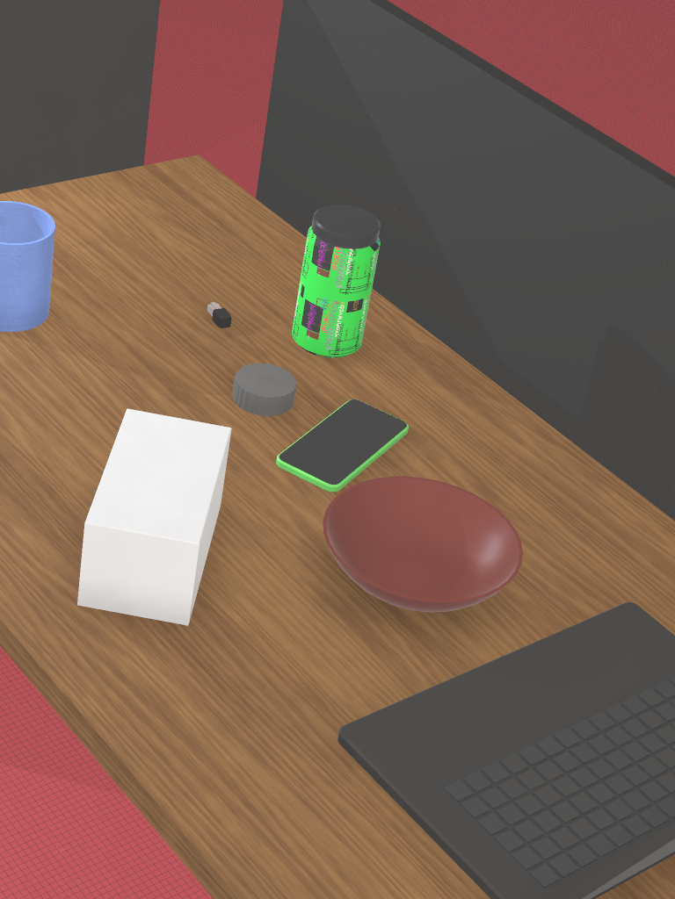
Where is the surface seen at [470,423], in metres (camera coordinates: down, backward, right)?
(-0.025, -1.798, 0.130)

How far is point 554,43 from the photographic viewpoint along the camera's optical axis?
4.467 m

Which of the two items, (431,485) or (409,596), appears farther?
(431,485)

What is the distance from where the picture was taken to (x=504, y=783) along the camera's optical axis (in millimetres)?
1378

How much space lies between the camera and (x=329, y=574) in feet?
5.157

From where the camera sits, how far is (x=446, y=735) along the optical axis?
4.637ft

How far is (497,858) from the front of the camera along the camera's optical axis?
51.84 inches

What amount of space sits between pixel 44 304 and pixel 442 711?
63.8cm

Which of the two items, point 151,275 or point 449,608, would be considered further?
point 151,275

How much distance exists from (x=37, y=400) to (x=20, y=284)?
13.2 centimetres

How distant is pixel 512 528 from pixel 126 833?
0.822m

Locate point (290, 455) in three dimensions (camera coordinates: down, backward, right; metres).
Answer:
(0.005, -1.694, -0.043)

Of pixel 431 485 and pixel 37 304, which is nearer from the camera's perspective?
pixel 431 485

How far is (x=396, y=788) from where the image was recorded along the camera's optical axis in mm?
1359

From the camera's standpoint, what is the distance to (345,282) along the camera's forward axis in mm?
1801

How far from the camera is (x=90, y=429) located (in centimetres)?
169.3

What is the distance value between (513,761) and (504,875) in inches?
4.57
